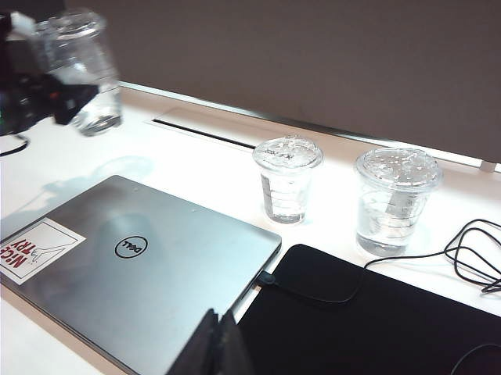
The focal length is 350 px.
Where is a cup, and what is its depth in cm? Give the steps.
Pixel: (286, 159)
Endpoints: (283, 137), (302, 220)
Size in the image = sqrt((302 - 283)^2 + (220 - 137)^2) = 85 px
Real size: about 12.3 cm
Distance from the camera = focal length * real size / size in the image = 350 * 12.3 / 85 = 50.6 cm
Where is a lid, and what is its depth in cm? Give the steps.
Pixel: (404, 169)
Endpoints: (358, 170), (441, 170)
Size in the image = 441 - 358 = 83 px
Real size: about 9.3 cm
Distance from the camera = focal length * real size / size in the image = 350 * 9.3 / 83 = 39.2 cm
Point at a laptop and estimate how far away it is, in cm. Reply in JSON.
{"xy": [129, 262], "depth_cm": 43.6}
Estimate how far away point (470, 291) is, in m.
0.416
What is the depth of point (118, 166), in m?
0.673
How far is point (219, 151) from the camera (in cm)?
71.6
